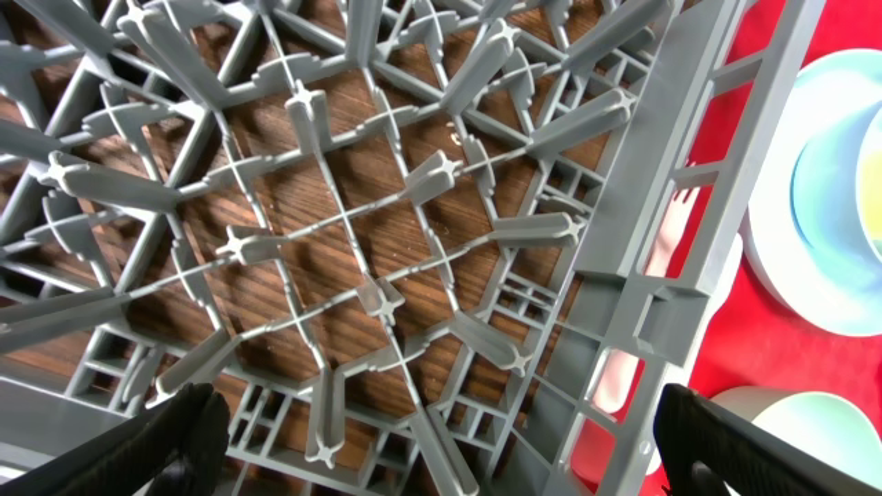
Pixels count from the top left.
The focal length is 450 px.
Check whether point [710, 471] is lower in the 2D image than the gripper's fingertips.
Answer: Yep.
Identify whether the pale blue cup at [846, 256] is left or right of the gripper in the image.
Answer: The answer is right.
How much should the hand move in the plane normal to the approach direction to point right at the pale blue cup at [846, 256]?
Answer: Move 24.8 cm right and 5.1 cm down.
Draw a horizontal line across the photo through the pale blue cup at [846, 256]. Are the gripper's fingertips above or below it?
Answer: In the photo, the gripper's fingertips are below the pale blue cup at [846, 256].
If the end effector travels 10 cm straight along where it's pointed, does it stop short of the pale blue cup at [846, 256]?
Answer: Yep
